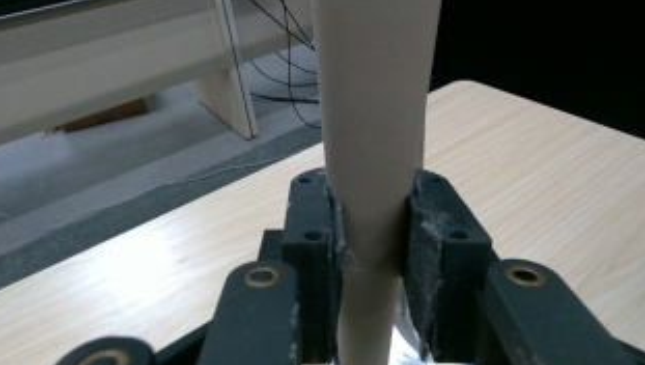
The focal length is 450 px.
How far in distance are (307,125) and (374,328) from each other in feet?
5.850

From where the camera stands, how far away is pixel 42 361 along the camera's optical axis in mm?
363

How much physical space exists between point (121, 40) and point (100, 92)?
0.176m

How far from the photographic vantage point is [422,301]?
0.085 metres

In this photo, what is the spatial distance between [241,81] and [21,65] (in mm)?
692

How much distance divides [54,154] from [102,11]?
0.815 metres

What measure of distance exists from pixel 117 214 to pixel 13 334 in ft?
3.923

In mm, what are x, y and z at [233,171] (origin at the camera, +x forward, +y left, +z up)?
(1659, 327, 42)

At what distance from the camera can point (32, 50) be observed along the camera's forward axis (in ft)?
4.138

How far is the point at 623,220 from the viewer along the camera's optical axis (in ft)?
1.411

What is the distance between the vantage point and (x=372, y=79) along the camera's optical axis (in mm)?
75

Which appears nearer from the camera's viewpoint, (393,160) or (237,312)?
(237,312)

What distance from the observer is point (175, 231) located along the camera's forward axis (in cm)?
47.8

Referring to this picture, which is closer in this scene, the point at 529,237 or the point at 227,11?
the point at 529,237

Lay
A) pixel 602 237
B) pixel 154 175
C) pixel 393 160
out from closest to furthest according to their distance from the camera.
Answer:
1. pixel 393 160
2. pixel 602 237
3. pixel 154 175

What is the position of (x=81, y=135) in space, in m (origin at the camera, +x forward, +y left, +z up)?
(1.976, 1.053, 0.205)

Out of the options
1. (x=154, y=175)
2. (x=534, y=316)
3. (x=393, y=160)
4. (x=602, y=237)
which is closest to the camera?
(x=534, y=316)

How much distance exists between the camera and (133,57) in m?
1.422

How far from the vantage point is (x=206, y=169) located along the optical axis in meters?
1.684

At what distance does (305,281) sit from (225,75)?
173.4 cm

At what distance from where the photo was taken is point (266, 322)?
0.202 ft

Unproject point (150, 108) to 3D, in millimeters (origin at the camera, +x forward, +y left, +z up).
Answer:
(2138, 816, 350)

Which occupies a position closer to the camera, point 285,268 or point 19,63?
point 285,268
